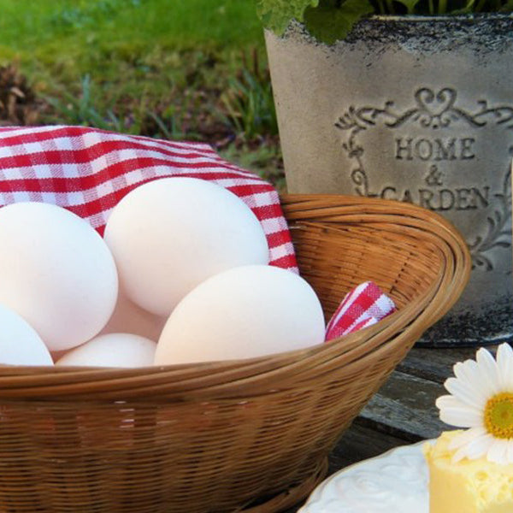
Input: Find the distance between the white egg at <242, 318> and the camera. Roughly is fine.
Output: 53 cm
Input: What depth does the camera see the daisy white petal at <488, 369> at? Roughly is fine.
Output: 49 cm
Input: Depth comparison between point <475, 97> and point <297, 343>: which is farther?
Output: Point <475, 97>
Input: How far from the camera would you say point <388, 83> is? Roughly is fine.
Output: 67 cm
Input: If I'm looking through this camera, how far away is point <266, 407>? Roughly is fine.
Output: 51 cm
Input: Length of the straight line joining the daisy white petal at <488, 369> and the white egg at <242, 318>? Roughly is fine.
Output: 8 cm
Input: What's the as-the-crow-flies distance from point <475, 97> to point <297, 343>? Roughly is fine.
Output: 17 cm
